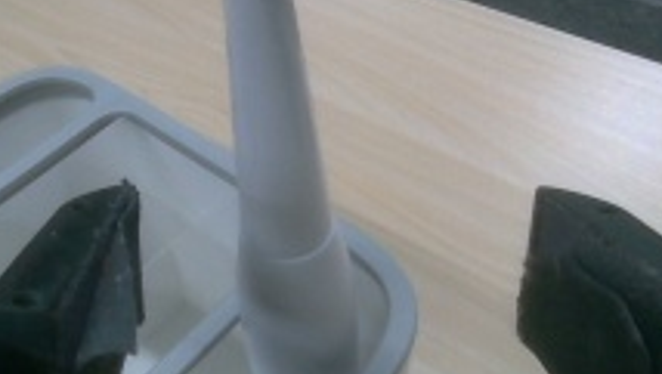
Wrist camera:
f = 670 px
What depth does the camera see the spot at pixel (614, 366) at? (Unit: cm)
That's 8.1 centimetres.
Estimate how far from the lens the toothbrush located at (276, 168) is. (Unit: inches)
Looks like 4.1 inches.
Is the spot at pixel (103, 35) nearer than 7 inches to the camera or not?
no
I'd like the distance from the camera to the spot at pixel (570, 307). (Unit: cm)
Estimated at 8.9 centimetres.
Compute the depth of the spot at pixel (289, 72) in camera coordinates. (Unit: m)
It's 0.098 metres away.
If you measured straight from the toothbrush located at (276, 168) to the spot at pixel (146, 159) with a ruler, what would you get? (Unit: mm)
Best guess: 117 millimetres.
